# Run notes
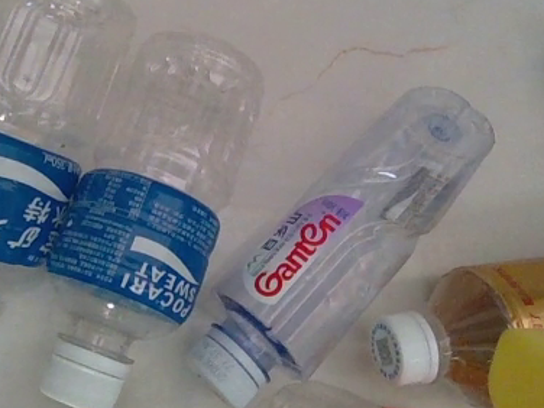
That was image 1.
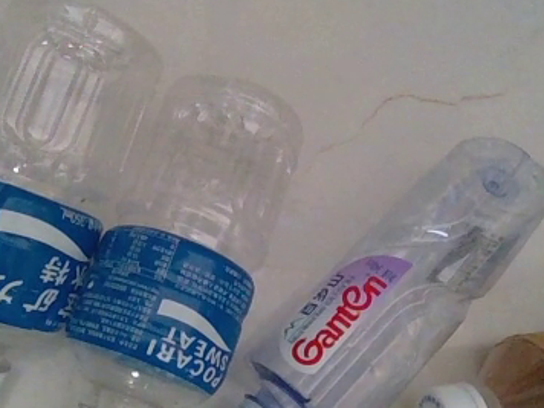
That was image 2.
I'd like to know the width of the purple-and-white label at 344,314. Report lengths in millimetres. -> 21mm
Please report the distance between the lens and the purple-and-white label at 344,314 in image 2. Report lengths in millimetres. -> 229mm
